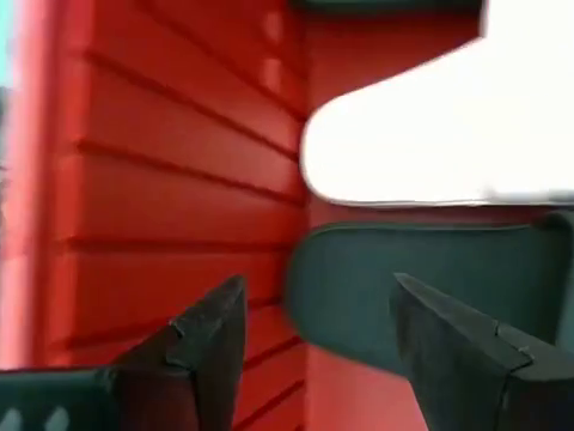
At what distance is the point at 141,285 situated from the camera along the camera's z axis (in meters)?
0.15

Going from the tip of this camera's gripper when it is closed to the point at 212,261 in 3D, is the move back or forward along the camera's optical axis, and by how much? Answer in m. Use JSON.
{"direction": "forward", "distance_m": 0.073}

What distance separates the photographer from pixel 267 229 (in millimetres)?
224

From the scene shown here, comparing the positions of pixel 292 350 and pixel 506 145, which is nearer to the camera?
pixel 506 145

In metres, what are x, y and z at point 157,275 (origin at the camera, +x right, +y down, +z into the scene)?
(-0.052, 0.024, 0.153)

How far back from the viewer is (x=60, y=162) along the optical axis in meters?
0.12

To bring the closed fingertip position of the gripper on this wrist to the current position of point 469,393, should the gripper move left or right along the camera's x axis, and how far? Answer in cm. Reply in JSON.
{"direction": "right", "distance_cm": 2.3}

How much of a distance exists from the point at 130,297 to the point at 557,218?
7.17 inches

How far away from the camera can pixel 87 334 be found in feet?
0.41

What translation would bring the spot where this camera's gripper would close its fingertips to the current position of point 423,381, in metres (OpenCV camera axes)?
(0.021, 0.016, -0.024)

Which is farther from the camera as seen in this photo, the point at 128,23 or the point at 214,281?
the point at 214,281

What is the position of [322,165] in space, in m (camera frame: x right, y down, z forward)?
(0.021, -0.029, 0.230)

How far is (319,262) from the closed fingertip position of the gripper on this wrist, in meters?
0.12

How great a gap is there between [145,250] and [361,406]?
0.17 meters

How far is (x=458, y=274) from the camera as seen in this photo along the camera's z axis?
0.632 ft

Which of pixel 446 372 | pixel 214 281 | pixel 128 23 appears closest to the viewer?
pixel 446 372

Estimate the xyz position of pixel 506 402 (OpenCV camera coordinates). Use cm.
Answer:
(3.3, 2.8, 5.8)

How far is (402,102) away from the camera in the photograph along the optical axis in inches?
7.78

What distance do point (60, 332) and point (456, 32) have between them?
9.68 inches

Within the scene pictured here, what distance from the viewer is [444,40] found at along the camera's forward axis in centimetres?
22.8

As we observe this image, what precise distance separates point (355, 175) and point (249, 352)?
113 mm

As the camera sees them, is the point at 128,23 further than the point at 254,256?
No

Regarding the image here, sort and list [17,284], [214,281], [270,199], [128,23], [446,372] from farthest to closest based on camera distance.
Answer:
[270,199]
[214,281]
[128,23]
[17,284]
[446,372]

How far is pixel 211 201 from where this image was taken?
7.20 inches

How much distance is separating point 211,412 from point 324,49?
0.25 m

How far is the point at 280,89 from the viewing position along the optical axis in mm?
237

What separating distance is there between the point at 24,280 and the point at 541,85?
0.19m
